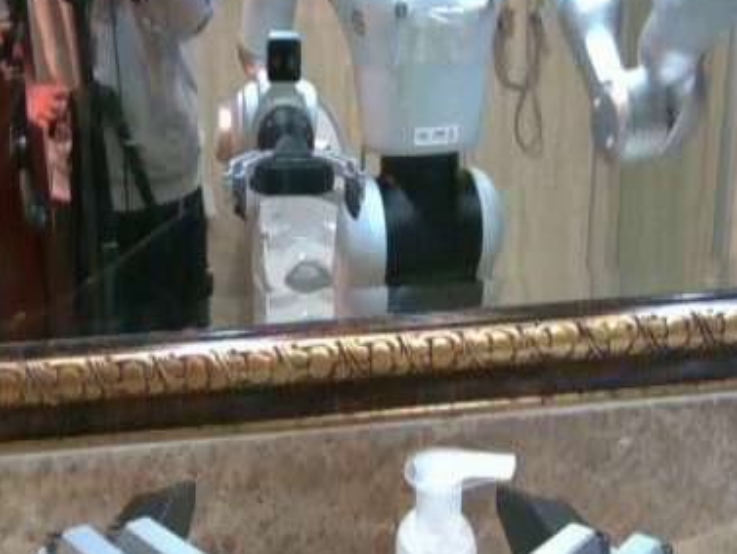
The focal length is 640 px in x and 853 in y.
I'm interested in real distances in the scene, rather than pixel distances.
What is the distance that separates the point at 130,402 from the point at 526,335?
0.173 meters

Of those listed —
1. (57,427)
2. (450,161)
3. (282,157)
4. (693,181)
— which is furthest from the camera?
(693,181)

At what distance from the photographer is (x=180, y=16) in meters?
0.860

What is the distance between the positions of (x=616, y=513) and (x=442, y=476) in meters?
0.125

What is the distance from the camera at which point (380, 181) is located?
0.645 metres

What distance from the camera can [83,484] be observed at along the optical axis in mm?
279

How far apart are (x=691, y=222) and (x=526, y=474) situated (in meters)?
2.010

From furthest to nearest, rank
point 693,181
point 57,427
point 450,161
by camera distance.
point 693,181
point 450,161
point 57,427

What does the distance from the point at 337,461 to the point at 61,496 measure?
0.126 meters

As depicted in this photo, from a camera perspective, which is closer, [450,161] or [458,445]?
[458,445]

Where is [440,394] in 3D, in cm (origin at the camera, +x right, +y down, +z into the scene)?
(3.1, 3.9, 28.7)

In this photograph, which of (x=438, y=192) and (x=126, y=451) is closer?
(x=126, y=451)

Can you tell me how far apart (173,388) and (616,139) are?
43.5 centimetres

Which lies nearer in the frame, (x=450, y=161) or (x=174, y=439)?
(x=174, y=439)

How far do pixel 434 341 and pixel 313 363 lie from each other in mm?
53

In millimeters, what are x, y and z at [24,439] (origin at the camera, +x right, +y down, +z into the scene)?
(-153, 54, 271)

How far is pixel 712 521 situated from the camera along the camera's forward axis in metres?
0.315

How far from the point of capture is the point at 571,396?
295 millimetres

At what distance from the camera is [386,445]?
292mm

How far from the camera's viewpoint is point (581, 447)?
0.986 ft

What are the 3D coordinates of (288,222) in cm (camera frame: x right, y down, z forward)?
(-5.7, -2.9, 44.7)

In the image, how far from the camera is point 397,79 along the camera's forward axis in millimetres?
614

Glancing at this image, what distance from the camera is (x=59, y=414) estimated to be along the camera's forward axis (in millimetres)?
268
